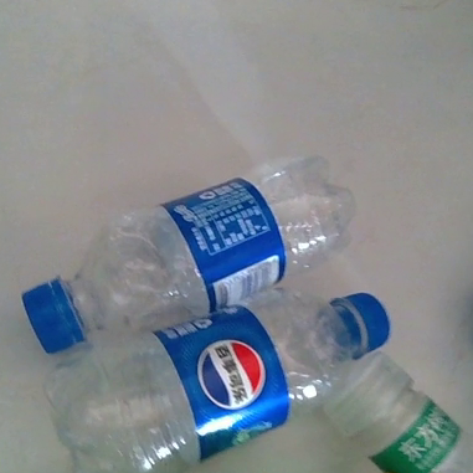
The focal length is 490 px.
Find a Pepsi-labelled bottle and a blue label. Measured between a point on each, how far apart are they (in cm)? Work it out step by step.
Pepsi-labelled bottle: at (148, 402), depth: about 17.6 cm
Blue label: at (222, 353), depth: about 19.1 cm
Difference across the image: about 3.1 cm
Depth difference = 19.1 - 17.6 = 1.5 cm
Straight-line distance = sqrt(difference across the image^2 + depth difference^2) = sqrt(3.1^2 + 1.5^2) = 3.4 cm
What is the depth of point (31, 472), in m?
0.21
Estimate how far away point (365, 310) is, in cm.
23.4
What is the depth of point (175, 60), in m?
0.32
